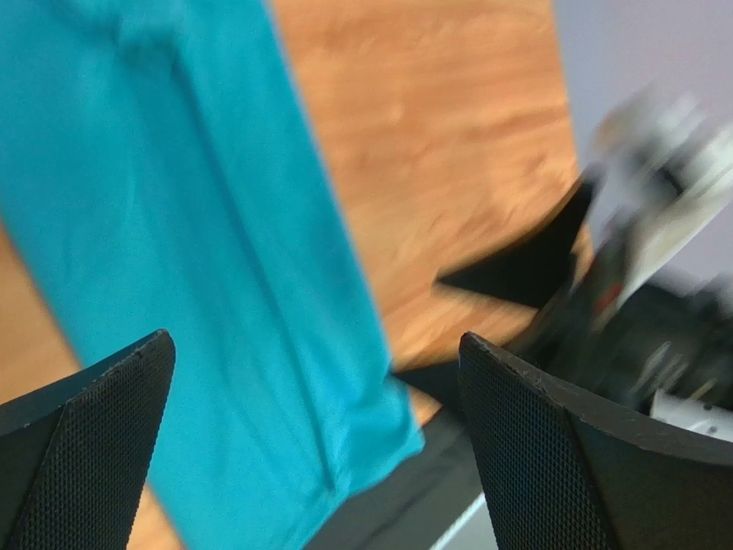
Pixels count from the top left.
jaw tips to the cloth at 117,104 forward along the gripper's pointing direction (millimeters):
199
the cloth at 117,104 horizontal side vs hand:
left
